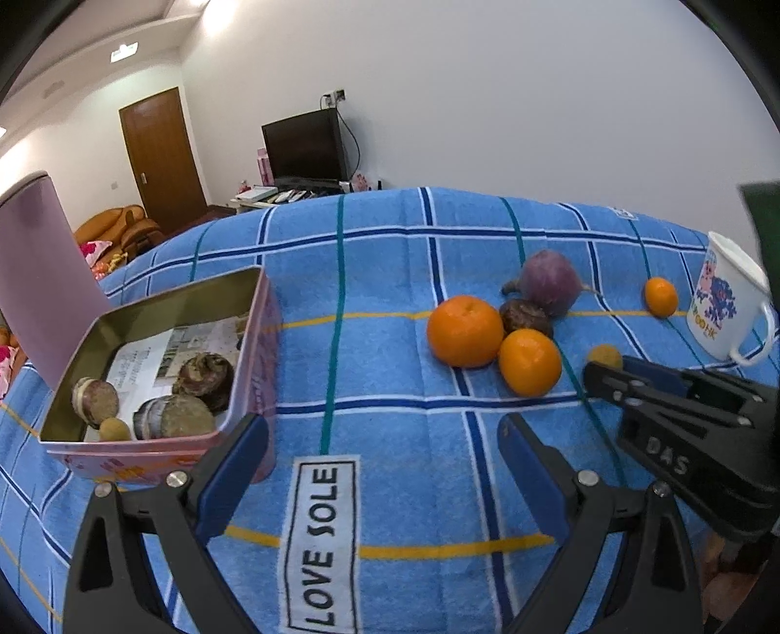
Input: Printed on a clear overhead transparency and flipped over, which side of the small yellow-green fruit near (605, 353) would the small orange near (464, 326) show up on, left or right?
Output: right
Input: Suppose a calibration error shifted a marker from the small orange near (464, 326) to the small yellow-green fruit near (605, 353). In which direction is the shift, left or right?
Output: right
